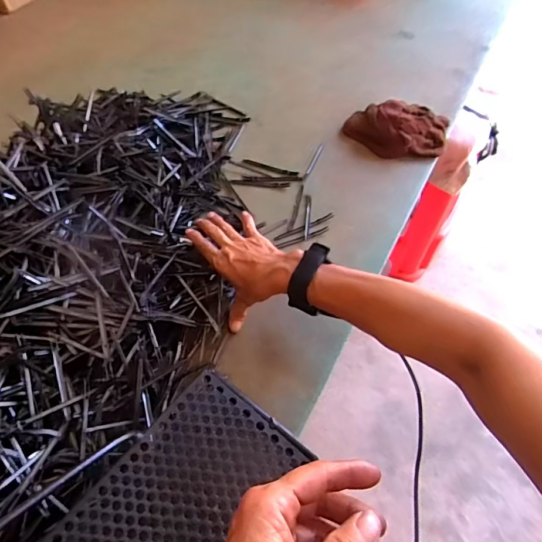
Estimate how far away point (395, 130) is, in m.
0.668
